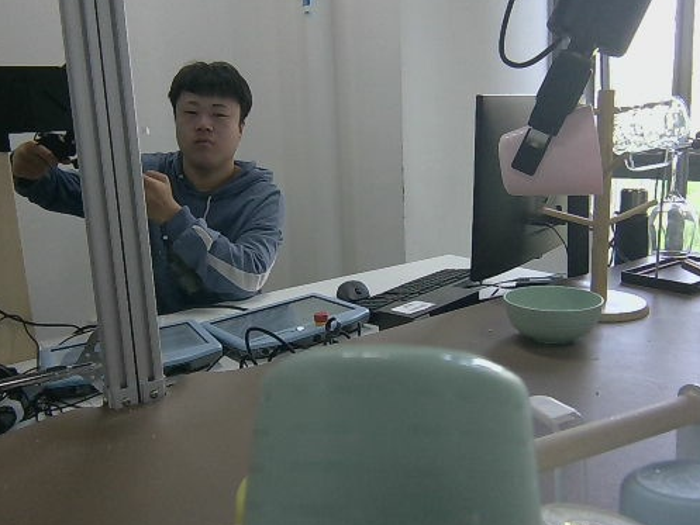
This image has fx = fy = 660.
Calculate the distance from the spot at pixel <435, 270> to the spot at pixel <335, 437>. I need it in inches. ~64.6 inches.
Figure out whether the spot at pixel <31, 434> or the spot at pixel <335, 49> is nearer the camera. The spot at pixel <31, 434>.
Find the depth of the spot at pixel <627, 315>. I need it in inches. ~39.4 inches.
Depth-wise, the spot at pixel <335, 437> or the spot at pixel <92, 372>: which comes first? The spot at pixel <335, 437>.
